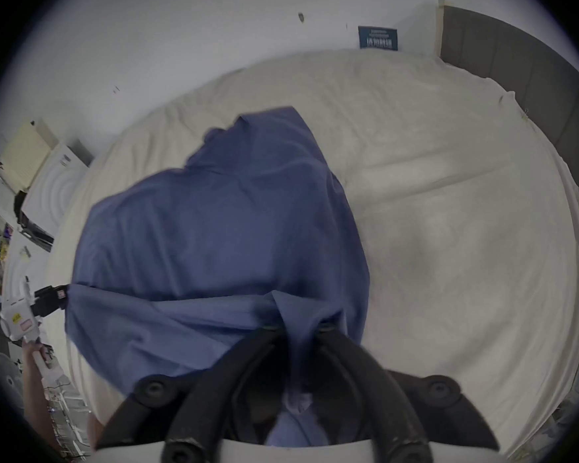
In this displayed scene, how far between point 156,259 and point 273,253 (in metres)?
0.14

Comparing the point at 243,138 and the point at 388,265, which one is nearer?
the point at 388,265

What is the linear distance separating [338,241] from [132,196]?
308 mm

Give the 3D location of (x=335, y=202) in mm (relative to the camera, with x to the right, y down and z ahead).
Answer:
(40, -25, 157)

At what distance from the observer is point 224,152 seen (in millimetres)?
198

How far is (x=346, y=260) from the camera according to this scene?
13.8 centimetres

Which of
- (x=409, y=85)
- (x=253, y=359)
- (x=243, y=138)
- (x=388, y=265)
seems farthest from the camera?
(x=409, y=85)

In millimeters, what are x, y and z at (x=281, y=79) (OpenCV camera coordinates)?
(-24, -374, 364)

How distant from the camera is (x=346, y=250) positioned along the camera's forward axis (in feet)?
0.46

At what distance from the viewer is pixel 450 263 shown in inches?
4.81

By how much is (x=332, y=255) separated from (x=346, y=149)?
0.14 m

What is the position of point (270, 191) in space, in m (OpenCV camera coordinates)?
(-0.018, -0.037, 0.170)

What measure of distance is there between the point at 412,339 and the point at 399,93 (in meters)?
0.37

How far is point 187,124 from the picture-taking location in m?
0.35

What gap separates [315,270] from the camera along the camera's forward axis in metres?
0.13

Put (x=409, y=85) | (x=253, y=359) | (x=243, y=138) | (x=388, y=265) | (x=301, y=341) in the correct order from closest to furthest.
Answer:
(x=253, y=359), (x=301, y=341), (x=388, y=265), (x=243, y=138), (x=409, y=85)

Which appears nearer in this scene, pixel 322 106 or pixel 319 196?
pixel 319 196

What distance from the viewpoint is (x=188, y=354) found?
0.13 metres

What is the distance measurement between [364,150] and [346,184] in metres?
0.06

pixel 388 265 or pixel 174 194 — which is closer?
pixel 388 265

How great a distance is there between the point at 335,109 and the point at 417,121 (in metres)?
0.12

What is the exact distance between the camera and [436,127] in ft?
0.61

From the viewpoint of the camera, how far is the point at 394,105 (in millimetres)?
224
